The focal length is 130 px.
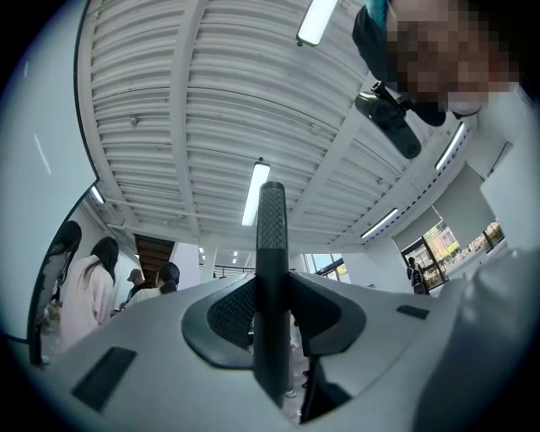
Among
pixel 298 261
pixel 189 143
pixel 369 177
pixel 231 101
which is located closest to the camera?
pixel 231 101

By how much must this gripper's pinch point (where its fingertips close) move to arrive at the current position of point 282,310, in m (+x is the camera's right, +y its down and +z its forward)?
(0.002, 0.030, -0.018)

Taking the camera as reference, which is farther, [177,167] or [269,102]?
[177,167]

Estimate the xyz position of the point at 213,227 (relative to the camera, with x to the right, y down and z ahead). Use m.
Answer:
(-1.259, 0.318, 2.662)

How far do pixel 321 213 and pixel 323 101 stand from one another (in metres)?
1.933

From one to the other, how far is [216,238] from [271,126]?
8.285 feet

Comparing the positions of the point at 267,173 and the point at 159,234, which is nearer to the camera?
the point at 267,173

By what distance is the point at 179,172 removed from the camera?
1.413 metres

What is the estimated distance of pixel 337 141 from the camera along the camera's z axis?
1313 millimetres

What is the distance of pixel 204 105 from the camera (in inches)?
39.23

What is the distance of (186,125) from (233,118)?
1.844 feet

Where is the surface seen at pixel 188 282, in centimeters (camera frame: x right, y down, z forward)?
(-186.9, 157.8, 238.3)

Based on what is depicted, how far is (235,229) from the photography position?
2757 mm

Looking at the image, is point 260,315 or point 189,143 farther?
point 189,143

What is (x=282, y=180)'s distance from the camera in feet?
5.978

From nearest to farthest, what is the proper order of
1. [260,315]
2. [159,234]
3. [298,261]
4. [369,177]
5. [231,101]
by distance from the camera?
1. [260,315]
2. [231,101]
3. [369,177]
4. [159,234]
5. [298,261]

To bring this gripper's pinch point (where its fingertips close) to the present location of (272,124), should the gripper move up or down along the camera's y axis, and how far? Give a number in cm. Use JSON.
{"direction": "up", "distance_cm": 102.5}

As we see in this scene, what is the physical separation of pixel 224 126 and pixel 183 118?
474mm

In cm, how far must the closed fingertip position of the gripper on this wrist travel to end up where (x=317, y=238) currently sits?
353.8

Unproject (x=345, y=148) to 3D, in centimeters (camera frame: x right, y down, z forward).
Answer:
(85.9, -73.9, 124.8)

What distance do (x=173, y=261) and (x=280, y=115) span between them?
3289mm

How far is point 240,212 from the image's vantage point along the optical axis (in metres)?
2.313

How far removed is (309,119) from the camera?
3.870 feet

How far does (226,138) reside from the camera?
1317 mm

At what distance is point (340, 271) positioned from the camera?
5029 mm

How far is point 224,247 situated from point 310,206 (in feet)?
6.917

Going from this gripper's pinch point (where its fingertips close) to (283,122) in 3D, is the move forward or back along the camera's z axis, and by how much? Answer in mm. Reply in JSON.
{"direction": "forward", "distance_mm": 1105}
